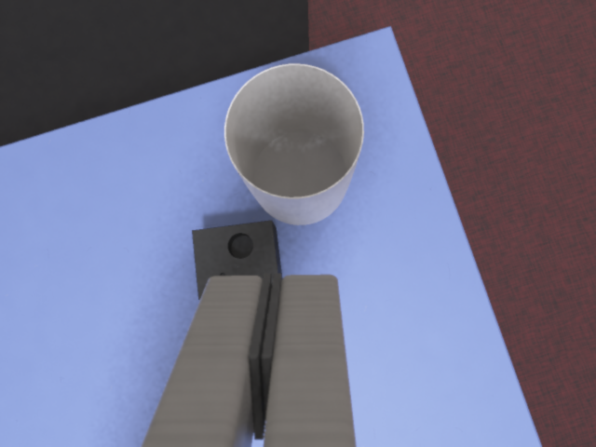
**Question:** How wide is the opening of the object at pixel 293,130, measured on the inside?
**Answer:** 9.2 cm.

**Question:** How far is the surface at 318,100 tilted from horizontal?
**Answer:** 90°.

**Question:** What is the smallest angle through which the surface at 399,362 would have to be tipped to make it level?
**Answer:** 0°.

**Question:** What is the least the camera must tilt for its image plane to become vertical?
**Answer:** 82°.

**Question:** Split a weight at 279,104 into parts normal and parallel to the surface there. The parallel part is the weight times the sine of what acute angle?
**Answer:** 89°.

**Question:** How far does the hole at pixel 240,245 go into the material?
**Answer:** 2.0 cm.

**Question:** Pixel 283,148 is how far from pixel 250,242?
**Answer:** 10.1 cm.

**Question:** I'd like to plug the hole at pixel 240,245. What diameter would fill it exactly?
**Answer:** 2.2 cm.

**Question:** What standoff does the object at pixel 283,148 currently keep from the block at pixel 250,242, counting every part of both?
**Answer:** 0.6 cm.

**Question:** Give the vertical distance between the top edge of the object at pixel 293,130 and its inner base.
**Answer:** 14.3 cm.

